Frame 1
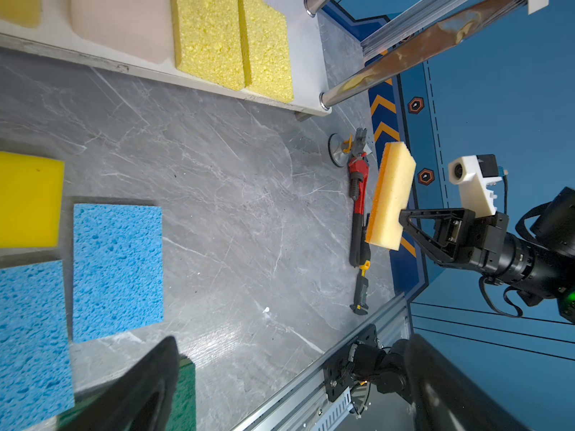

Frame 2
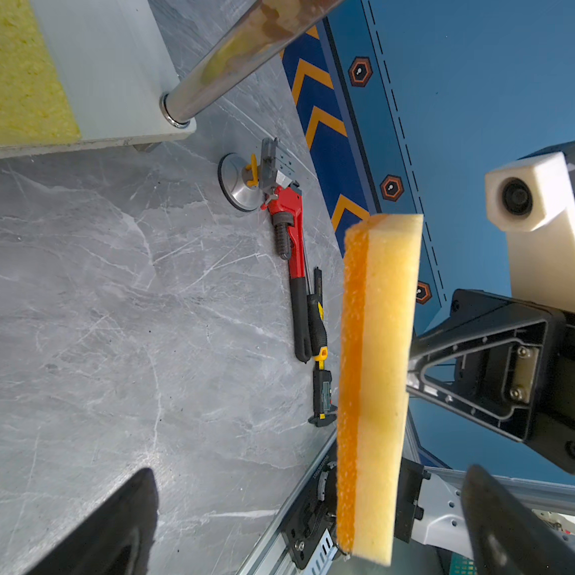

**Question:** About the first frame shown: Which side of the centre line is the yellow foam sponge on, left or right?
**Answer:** left

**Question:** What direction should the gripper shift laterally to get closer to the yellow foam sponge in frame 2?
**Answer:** right

